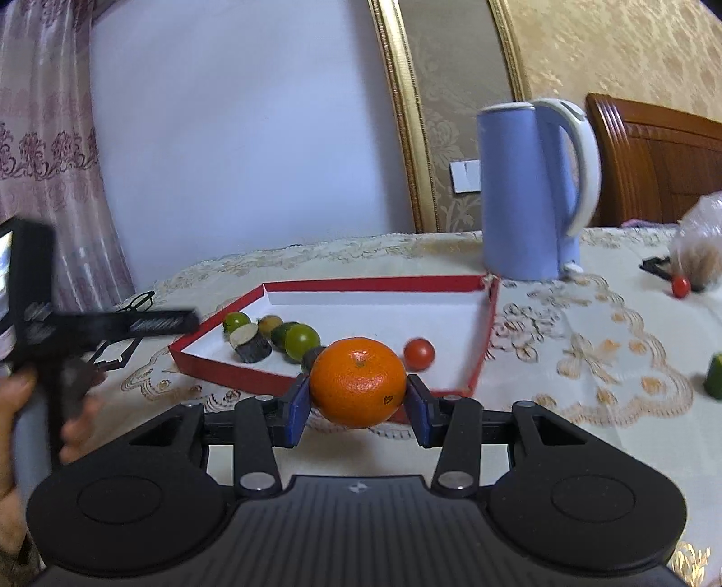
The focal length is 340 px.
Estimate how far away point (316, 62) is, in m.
0.882
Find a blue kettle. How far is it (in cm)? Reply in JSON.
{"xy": [535, 215], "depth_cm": 36.9}
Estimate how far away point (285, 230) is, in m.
1.116
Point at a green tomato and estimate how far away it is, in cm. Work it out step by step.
Location: (302, 337)
Edge pixels: (286, 352), (313, 329)
Size in the image = √((313 − 286)² + (352 − 329)²) = 35 px
Physical size ≈ 3.4 cm
Distance = focal length × physical size ÷ size in the image = 340 × 3.4 ÷ 35 = 33.0 cm
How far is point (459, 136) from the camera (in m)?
0.846
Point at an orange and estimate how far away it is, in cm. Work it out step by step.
Location: (357, 384)
Edge pixels: (309, 382), (405, 382)
Size in the image = 405 − 309 = 96 px
Physical size ≈ 3.6 cm
Distance = focal length × physical size ÷ size in the image = 340 × 3.6 ÷ 96 = 12.8 cm
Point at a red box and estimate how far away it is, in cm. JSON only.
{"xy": [450, 310], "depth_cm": 36.0}
